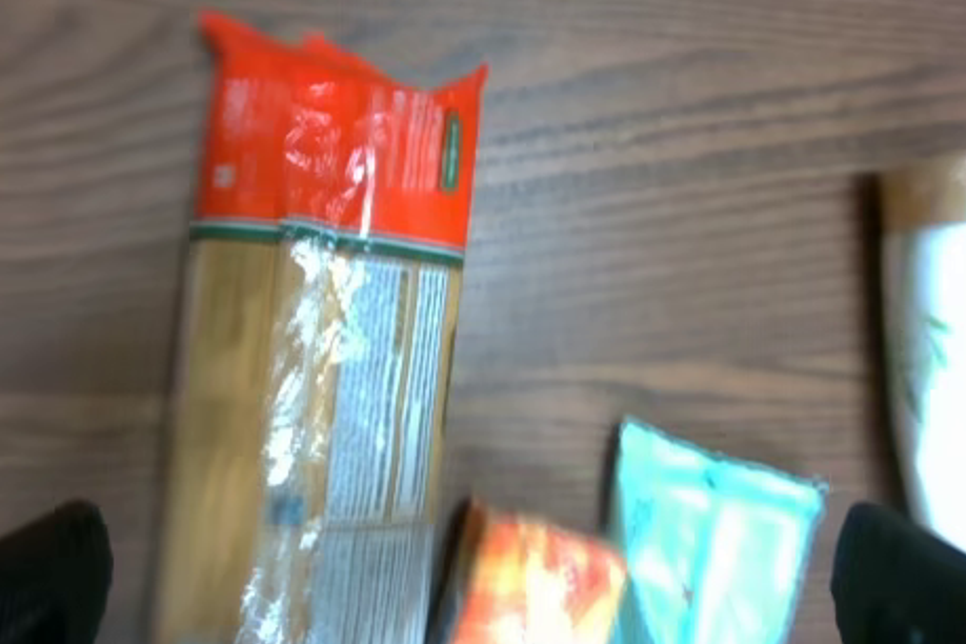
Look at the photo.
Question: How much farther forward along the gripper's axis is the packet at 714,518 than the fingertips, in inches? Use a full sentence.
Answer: Along where the gripper points, the separation between its tips and the packet at 714,518 is 4.3 inches.

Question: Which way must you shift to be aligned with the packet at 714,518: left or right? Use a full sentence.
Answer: Relative to the gripper, the packet at 714,518 is on the right.

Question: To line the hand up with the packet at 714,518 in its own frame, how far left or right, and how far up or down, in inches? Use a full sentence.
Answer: The alignment correction needed for the packet at 714,518 in the end effector's frame is 3.5 inches to the right and 3.9 inches down.

